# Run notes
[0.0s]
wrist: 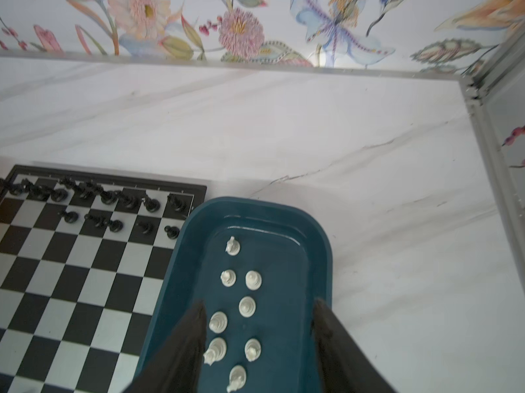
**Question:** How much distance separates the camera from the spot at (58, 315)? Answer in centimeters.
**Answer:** 25.7 centimeters

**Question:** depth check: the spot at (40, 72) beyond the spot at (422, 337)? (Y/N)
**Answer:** Y

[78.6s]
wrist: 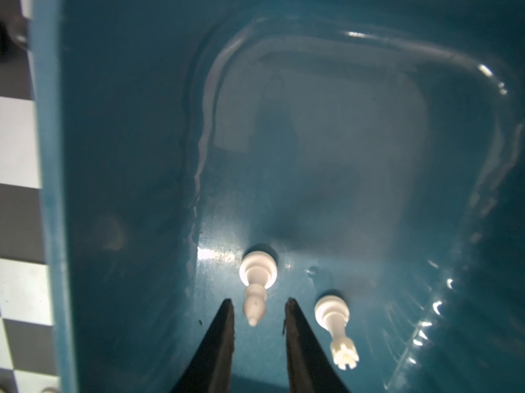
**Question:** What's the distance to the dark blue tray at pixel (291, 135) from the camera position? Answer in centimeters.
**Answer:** 10.1 centimeters

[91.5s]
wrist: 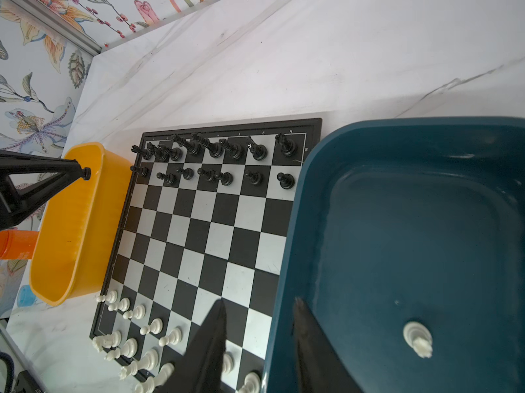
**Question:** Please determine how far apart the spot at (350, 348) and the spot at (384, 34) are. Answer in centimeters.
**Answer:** 30.1 centimeters

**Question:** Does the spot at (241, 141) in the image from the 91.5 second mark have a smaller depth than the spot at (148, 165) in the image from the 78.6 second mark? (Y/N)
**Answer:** N

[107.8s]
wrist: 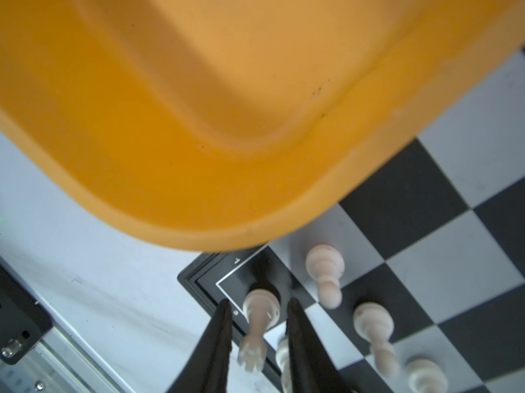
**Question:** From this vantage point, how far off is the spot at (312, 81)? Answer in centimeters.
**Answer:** 9.1 centimeters

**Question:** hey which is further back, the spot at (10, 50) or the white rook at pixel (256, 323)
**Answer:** the white rook at pixel (256, 323)

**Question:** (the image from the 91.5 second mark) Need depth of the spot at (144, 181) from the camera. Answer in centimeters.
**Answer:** 35.5 centimeters

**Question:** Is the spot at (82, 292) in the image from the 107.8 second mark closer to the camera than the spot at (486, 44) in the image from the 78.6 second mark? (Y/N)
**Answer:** N

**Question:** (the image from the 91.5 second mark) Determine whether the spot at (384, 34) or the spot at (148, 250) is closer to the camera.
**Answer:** the spot at (384, 34)

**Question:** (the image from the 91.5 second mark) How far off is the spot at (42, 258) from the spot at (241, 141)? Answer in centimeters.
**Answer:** 42.6 centimeters

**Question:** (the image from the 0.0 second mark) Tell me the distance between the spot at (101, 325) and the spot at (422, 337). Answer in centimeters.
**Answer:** 36.1 centimeters

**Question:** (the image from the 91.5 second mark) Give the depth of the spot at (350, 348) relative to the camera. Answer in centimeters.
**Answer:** 19.9 centimeters

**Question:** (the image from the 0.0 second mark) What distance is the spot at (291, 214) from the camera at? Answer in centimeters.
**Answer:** 25.2 centimeters

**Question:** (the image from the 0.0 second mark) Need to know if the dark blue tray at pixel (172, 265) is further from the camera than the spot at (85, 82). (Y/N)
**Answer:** N

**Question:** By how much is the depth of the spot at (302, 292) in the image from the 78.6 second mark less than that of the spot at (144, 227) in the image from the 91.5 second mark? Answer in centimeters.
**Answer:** 20.6 centimeters

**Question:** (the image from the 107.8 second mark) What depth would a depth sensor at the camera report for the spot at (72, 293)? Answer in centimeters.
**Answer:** 16.7 centimeters

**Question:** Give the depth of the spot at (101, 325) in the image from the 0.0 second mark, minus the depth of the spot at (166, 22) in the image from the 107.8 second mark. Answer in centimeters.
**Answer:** 15.5 centimeters

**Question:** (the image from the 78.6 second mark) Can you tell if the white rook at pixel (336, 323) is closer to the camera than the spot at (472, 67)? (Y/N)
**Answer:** N

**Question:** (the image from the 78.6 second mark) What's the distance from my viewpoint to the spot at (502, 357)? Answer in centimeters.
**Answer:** 9.7 centimeters

